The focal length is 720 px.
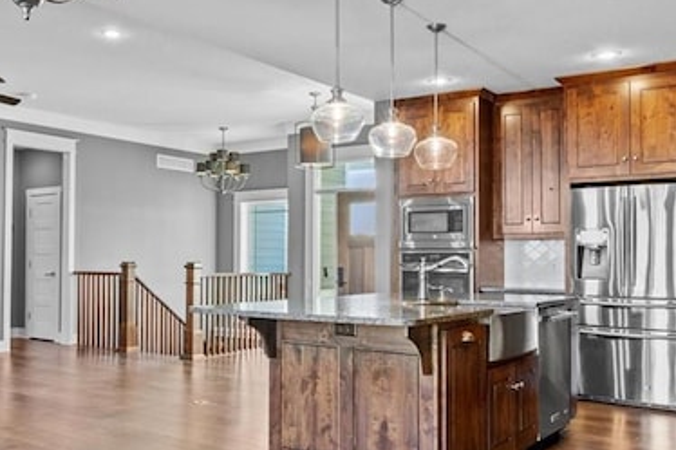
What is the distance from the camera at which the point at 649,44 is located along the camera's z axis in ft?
17.5

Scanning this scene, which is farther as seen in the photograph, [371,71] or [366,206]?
[366,206]

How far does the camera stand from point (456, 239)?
21.5 feet

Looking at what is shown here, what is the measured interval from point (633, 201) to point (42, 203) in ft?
22.8

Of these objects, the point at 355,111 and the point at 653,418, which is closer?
the point at 355,111

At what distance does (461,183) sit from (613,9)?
2.19m

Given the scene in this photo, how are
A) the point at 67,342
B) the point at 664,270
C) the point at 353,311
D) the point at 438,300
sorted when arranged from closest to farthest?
the point at 353,311
the point at 438,300
the point at 664,270
the point at 67,342

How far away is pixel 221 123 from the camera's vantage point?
367 inches

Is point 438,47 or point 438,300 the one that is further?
point 438,47

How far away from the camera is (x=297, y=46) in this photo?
5117 millimetres

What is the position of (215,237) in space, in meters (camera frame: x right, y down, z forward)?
(-1.93, 0.20, 11.23)

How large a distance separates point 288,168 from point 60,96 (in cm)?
340

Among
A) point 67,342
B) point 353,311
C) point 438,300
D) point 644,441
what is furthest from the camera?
point 67,342

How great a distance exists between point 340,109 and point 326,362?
144 cm

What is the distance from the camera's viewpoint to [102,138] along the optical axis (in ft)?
30.4

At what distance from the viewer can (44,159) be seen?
30.8 ft

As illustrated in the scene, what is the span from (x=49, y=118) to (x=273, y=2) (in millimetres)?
5197

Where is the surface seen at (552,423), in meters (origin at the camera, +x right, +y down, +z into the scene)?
(1.23, 1.16, 4.32)

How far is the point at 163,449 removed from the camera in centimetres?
392

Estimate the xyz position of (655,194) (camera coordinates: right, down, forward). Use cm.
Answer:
(236, -22, 581)

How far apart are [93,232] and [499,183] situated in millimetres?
5282

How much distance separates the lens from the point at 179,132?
33.1 feet

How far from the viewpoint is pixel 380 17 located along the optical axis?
4605mm
